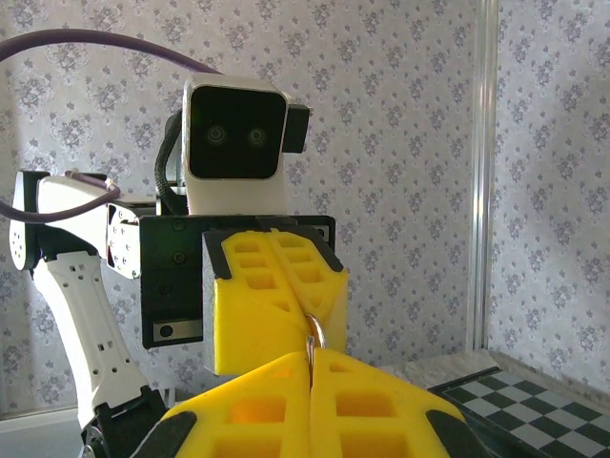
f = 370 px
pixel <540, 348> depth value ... 791 mm
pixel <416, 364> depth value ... 809 mm
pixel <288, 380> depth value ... 76 mm
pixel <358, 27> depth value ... 787 mm
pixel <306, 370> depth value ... 79 mm
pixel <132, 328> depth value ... 692 mm
